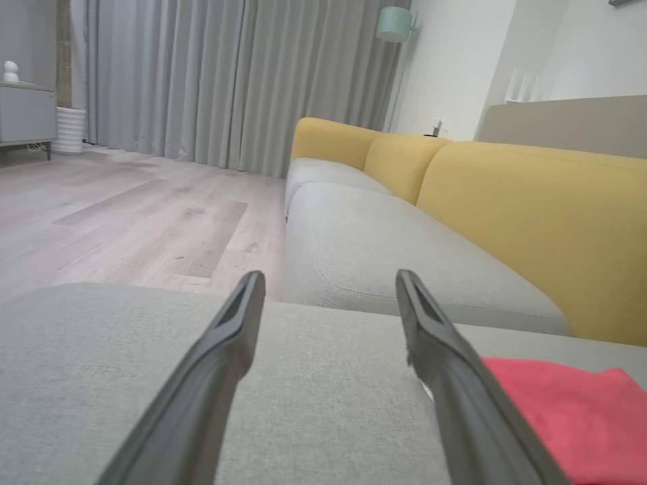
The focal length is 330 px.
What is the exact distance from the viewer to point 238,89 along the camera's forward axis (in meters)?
3.331

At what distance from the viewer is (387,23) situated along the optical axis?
283.4 cm

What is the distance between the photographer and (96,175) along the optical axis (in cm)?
224.2

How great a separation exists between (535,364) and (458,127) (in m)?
1.983

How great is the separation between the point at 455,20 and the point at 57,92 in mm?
2990

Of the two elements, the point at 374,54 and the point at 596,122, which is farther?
the point at 374,54

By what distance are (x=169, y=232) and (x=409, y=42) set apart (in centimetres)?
292.6

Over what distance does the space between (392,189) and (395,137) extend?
506 millimetres

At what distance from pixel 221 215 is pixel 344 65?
2328 millimetres

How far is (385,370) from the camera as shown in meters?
0.302

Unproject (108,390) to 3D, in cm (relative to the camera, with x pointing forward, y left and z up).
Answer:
(23.1, 15.5, -10.7)

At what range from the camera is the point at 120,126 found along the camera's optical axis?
328.8 centimetres

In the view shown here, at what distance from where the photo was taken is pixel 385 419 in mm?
245

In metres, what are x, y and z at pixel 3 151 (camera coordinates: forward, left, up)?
(2.334, 2.308, 0.656)

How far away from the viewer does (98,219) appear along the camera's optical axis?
4.971ft

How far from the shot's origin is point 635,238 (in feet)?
1.989

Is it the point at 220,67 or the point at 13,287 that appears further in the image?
the point at 220,67

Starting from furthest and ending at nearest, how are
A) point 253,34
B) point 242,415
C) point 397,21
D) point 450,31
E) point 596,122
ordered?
point 253,34, point 397,21, point 450,31, point 596,122, point 242,415

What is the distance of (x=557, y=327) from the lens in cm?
64.4

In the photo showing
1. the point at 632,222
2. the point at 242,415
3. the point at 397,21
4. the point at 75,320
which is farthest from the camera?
the point at 397,21

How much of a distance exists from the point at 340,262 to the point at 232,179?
261.8 cm

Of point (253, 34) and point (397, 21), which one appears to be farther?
point (253, 34)

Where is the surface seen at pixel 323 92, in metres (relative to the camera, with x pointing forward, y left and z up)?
(3.442, -0.003, 1.539)
